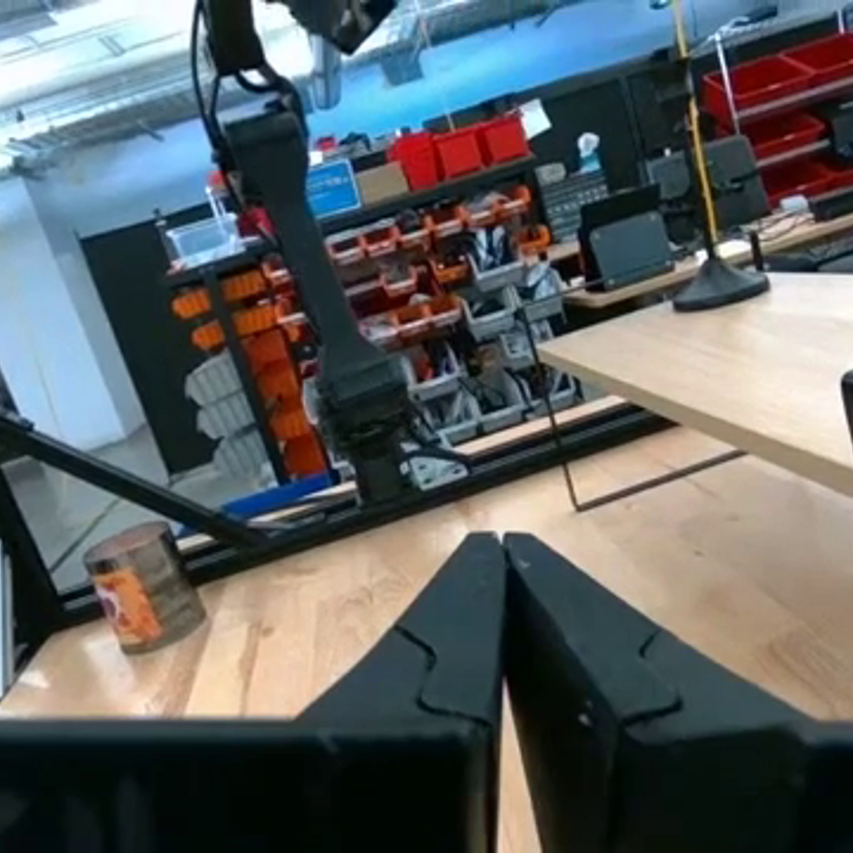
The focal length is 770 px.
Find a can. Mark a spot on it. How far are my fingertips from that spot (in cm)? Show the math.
Where the fingertips would meet: pixel (496, 564), depth ~ 10.9 cm
Can: pixel (150, 603), depth ~ 63.8 cm
Forward = object depth - fingertip depth = 63.8 - 10.9 = 52.9 cm
Right of the fingertips ~ -23.7 cm
Down from the fingertips ~ 12.3 cm
Straight-line distance = sqrt(forward**2 + right**2 + down**2) = sqrt(52.9**2 + (-23.7)**2 + 12.3**2) = 59.3 cm
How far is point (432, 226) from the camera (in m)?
2.42
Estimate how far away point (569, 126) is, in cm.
399.7
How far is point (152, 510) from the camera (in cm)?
74.3
